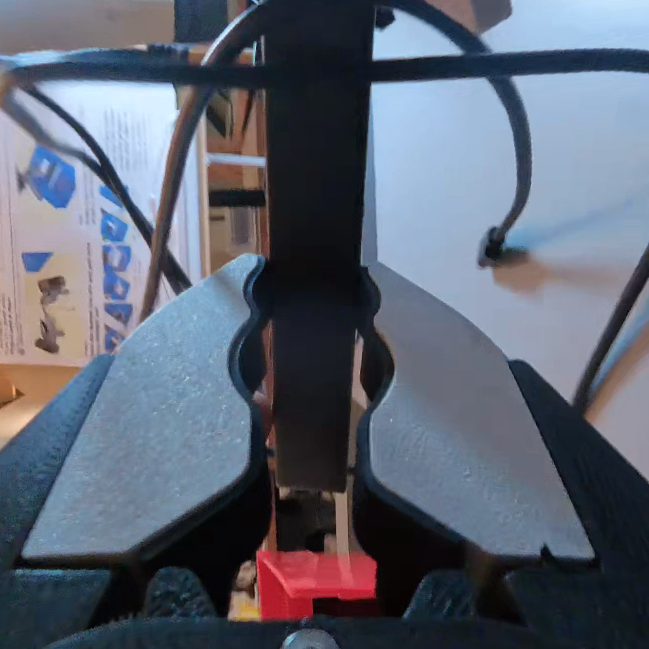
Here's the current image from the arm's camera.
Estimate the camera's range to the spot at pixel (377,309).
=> The depth is 11 cm.
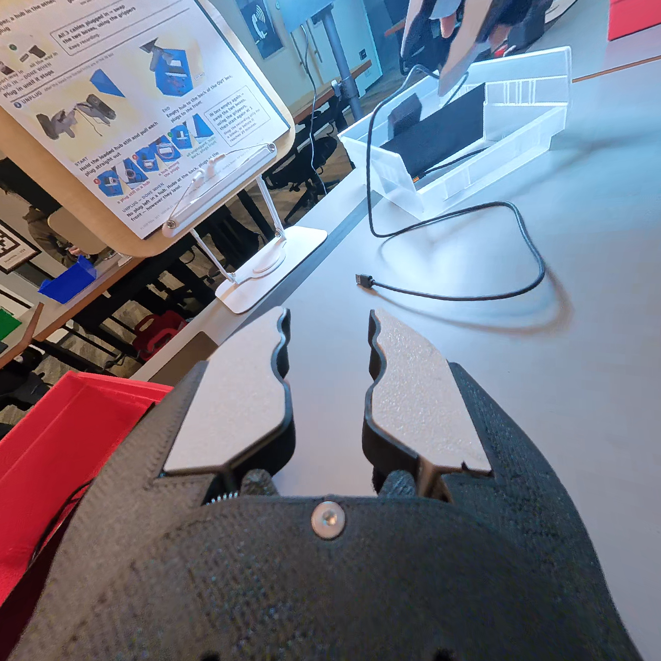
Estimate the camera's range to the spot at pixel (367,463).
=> The depth is 22 cm.
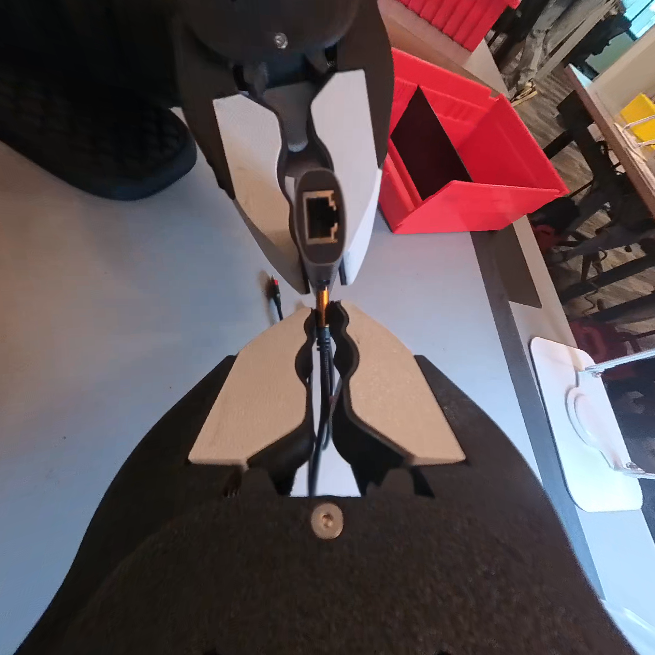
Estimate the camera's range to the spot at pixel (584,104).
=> The depth is 152 cm.
